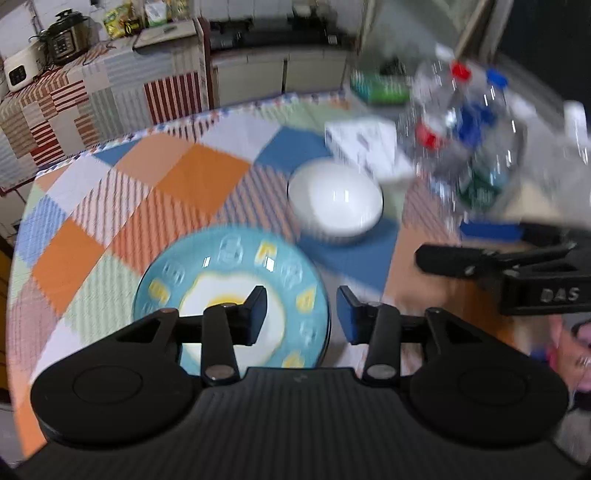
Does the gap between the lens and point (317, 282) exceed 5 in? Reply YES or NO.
YES.
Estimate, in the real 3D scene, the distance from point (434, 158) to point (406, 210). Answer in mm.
Around 104 mm.
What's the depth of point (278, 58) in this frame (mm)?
Around 1124 mm.
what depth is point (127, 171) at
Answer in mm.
Around 411 mm.
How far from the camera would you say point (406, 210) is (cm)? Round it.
Around 41 cm.
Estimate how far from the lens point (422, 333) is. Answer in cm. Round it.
Around 9 cm.
